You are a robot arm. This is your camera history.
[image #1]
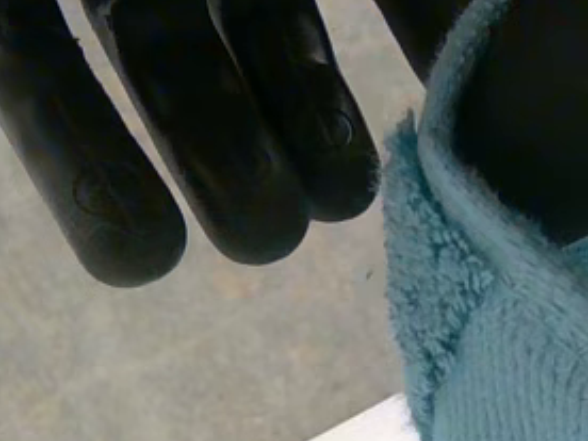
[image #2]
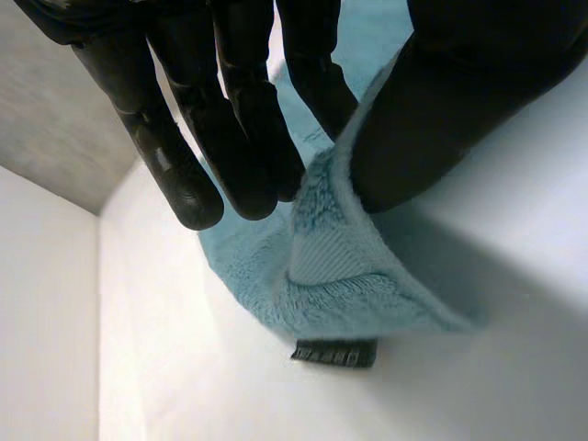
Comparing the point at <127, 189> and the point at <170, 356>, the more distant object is the point at <127, 189>.
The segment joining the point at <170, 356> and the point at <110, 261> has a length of 27.5cm.
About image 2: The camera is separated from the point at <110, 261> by 52.8cm.
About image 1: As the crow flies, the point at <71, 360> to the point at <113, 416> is 5.7cm.
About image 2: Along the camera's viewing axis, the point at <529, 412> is 14.6cm out.
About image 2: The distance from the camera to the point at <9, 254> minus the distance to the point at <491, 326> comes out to 28.1cm.
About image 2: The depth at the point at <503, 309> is 16.7cm.
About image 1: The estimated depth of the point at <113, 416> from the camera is 68.7cm.
